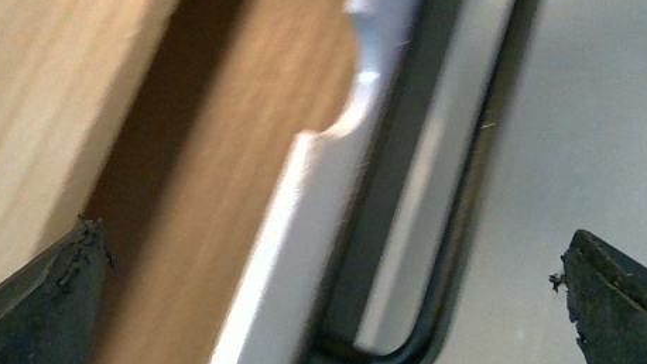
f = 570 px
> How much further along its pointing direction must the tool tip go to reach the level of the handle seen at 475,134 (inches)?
2.6in
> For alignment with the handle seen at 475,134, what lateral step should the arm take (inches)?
right 2.0in
